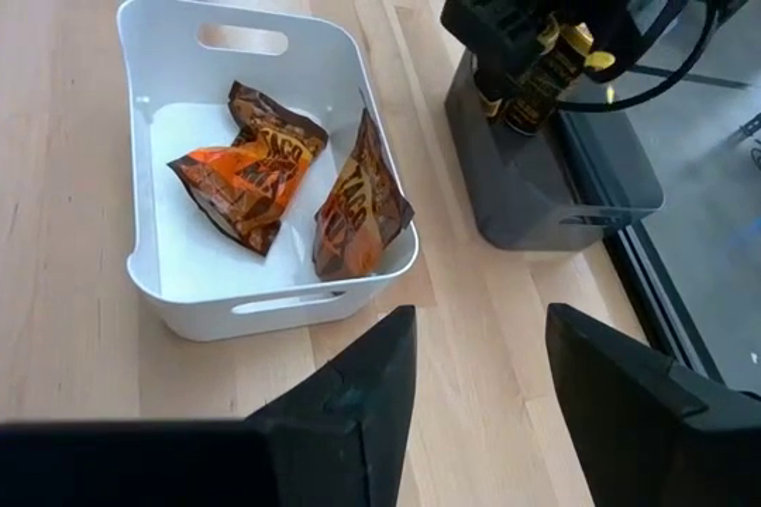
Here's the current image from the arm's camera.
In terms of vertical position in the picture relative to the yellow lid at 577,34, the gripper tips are further down.
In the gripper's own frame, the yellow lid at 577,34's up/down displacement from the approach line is 9 centimeters up.
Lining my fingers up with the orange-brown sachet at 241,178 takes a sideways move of 13 centimeters to the left.
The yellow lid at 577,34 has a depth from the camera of 38 centimeters.
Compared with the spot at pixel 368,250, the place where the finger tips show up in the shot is lower.
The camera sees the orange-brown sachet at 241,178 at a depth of 29 centimeters.
